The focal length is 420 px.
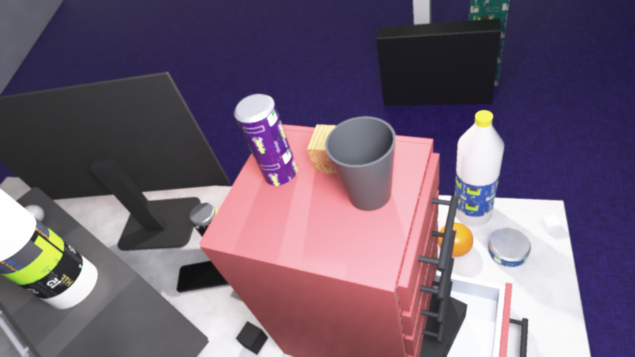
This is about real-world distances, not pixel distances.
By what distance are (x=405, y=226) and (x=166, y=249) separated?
0.82 metres

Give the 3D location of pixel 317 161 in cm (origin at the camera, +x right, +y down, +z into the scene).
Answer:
(-0.1, -2.4, 60.4)

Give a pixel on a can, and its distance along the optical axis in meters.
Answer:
[266, 139], 0.546 meters

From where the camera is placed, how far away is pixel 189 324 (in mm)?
879

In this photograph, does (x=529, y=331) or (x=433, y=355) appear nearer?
(x=433, y=355)

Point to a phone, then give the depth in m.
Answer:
[199, 277], 1.063 m

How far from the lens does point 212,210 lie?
40.06 inches

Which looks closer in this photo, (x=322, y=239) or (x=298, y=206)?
(x=322, y=239)

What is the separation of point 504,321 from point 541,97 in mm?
1907

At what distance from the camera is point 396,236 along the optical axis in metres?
0.53

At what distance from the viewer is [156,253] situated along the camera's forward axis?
1.15m

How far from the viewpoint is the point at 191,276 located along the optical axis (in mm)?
1069

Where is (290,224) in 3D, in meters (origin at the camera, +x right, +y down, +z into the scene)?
(-0.037, 0.062, 0.571)

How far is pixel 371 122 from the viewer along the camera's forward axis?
0.53 metres

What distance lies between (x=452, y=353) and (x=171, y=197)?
2.908 feet

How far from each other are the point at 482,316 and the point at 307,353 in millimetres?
361

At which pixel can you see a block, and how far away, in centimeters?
(251, 338), 88.9 centimeters

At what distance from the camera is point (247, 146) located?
2.54 m

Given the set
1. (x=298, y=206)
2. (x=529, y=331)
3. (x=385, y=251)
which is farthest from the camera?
(x=529, y=331)

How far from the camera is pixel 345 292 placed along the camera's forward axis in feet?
1.74

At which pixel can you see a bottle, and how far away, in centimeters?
(478, 171), 85.9 centimeters
